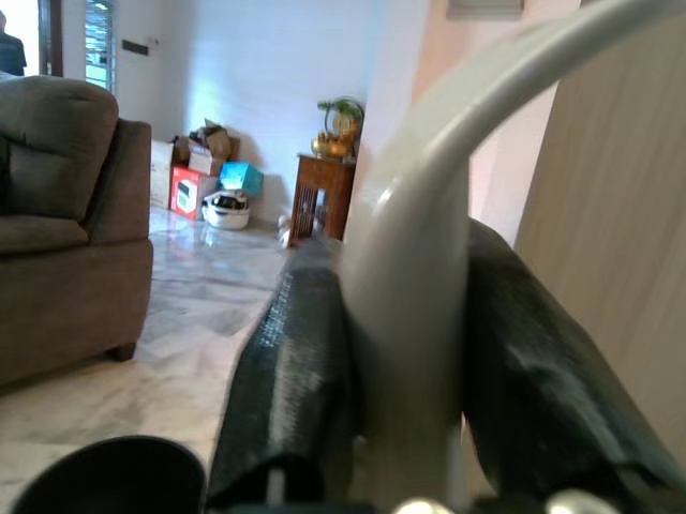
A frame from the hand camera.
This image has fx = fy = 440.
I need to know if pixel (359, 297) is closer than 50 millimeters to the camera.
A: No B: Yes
A
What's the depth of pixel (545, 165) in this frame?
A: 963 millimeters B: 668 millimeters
B
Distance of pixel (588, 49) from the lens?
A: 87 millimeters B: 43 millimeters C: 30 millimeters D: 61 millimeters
A
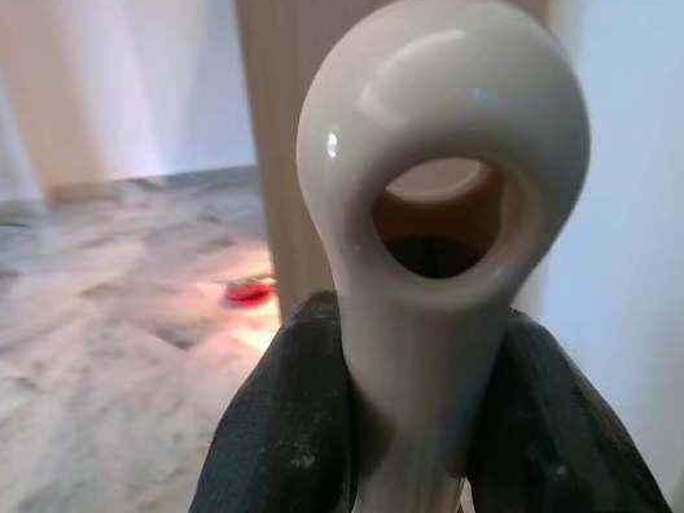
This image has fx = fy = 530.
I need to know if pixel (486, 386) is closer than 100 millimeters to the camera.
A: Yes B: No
A
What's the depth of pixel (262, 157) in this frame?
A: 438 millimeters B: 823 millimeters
B
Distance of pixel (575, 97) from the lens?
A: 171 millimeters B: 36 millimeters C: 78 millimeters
C
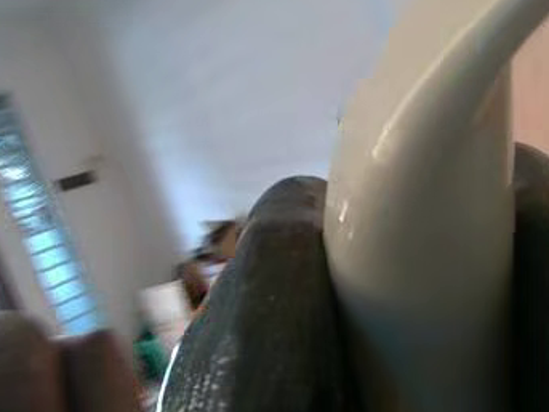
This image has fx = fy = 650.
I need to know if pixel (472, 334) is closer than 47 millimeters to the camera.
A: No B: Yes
A
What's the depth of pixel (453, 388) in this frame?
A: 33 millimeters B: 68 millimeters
B
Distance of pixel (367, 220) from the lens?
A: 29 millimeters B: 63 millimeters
B
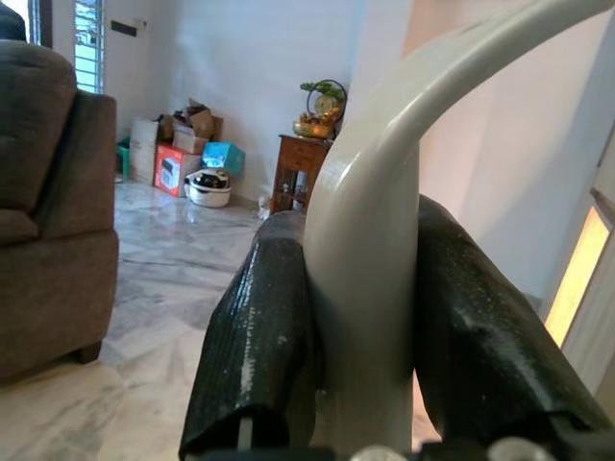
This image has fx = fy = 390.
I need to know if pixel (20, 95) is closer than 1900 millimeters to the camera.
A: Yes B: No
A
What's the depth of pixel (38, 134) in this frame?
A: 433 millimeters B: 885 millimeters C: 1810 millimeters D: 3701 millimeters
B
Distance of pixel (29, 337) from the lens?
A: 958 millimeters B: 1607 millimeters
A
